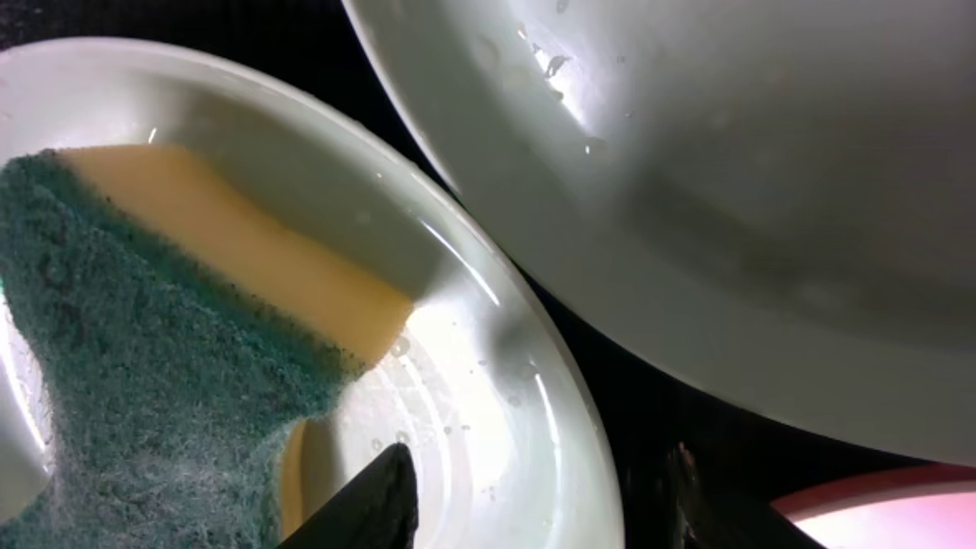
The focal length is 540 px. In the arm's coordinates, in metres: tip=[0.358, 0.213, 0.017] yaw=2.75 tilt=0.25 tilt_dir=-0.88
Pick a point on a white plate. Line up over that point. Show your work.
White plate: at (472, 394)
Spot straight below the gripper: (540, 435)
Gap right in the picture: about -0.014 m
Gap up in the picture: about 0.006 m
Picture right, in the arm's axes = (cos(yaw), sin(yaw)) = (cos(2.75), sin(2.75)) = (-0.924, 0.382)
Picture up, in the arm's axes = (-sin(yaw), cos(yaw)) = (-0.382, -0.924)
Move = gap right * picture right + gap up * picture up = -0.014 * (-0.924, 0.382) + 0.006 * (-0.382, -0.924) = (0.011, -0.011) m
New position = tip + move = (0.358, 0.213) + (0.011, -0.011) = (0.369, 0.202) m
Length of the move = sqrt(0.011^2 + (-0.011)^2) = 0.016 m
Lined up before moving (within 0.02 m)? 0.016 < 0.02, so yes
